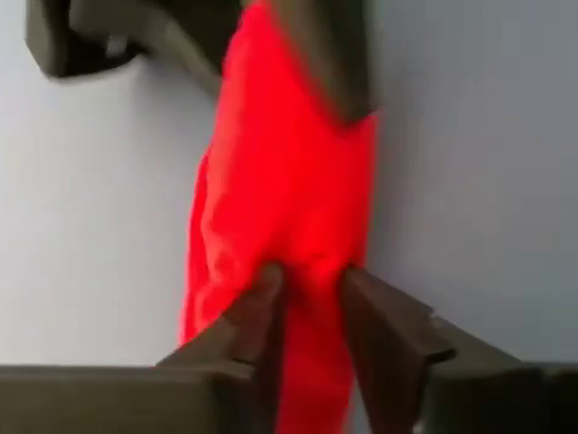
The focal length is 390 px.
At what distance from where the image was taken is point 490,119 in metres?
0.122

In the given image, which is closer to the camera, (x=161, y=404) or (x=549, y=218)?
(x=161, y=404)

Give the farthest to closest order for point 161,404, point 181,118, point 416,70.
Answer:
point 181,118 > point 416,70 > point 161,404

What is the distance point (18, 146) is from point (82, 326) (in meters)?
0.117

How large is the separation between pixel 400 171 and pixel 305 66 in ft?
0.155

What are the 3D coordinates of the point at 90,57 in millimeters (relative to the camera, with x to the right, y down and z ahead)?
(-80, -65, 155)

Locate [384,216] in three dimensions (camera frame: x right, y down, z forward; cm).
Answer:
(3.1, 0.0, 12.8)

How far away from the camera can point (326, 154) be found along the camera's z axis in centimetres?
10.7

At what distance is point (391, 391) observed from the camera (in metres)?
0.072

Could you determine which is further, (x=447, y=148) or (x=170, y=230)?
(x=170, y=230)

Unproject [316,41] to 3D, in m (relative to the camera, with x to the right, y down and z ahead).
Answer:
(0.007, -0.046, 0.103)

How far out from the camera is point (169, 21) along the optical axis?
130 millimetres

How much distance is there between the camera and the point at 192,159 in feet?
0.537

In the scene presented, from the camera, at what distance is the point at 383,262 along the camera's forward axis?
12.5cm

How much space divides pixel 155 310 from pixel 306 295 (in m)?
0.078

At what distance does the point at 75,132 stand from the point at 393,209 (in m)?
0.166

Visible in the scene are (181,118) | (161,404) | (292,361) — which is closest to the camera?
(161,404)

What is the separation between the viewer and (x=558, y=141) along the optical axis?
114 millimetres

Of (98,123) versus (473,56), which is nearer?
(473,56)

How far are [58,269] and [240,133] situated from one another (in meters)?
0.130

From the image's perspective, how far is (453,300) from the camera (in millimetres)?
115

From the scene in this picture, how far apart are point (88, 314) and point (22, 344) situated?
0.147 ft

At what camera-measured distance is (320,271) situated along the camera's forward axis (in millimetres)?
104
